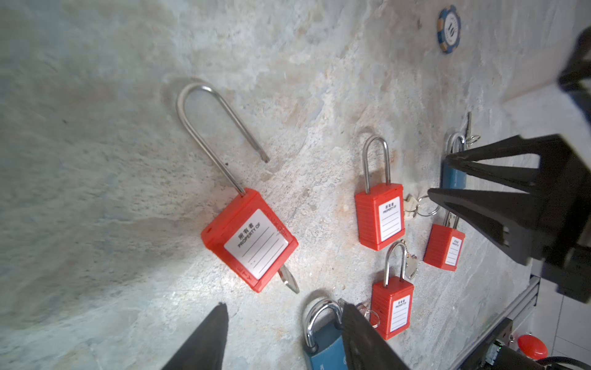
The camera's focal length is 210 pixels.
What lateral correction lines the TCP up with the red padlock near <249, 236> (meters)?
0.019 left
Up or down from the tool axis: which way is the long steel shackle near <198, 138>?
up
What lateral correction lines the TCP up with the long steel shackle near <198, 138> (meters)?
0.046 left
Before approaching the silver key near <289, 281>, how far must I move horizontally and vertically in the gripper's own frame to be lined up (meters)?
0.005 right / 0.038 down
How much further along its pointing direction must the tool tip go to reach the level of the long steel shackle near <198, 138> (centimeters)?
5.5
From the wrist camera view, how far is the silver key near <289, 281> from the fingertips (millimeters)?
65
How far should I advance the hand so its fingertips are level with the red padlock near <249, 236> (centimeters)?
3.4
